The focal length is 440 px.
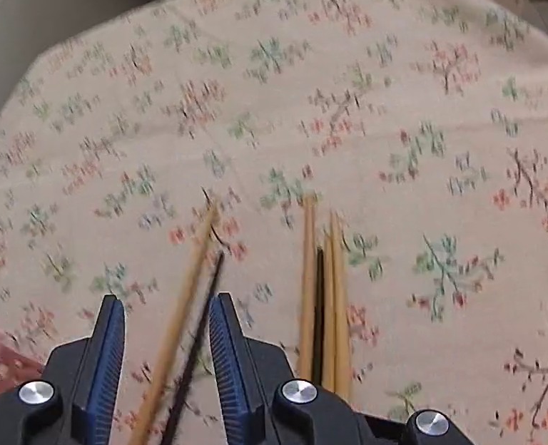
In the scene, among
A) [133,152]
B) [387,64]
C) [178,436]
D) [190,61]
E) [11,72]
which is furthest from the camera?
[11,72]

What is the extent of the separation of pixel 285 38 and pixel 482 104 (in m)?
0.169

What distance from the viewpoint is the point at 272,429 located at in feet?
0.246

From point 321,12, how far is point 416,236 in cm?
21.8

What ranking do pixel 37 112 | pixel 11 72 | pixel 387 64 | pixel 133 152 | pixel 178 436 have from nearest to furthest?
pixel 178 436 → pixel 387 64 → pixel 133 152 → pixel 37 112 → pixel 11 72

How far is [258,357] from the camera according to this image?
97 millimetres

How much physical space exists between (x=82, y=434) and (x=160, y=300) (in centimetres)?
19.4

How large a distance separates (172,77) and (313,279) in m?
0.228

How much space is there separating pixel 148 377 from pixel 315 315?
0.100 meters

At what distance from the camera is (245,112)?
1.052ft

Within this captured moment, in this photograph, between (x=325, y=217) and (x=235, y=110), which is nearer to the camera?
(x=325, y=217)

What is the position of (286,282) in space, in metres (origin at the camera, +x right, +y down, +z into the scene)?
(0.007, 0.033, 0.245)

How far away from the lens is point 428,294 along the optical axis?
0.721 ft

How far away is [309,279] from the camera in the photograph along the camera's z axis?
0.239 m

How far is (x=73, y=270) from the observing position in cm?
28.6

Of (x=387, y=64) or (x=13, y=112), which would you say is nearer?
(x=387, y=64)

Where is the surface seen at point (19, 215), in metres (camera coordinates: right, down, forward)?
(-0.215, -0.004, 0.331)

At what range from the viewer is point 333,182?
0.269 metres

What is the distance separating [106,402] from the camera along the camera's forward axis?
78 millimetres

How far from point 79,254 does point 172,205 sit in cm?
7.7

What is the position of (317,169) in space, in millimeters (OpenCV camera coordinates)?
(28, -33, 277)

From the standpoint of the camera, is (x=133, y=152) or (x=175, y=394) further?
(x=133, y=152)

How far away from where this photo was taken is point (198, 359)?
0.233 m
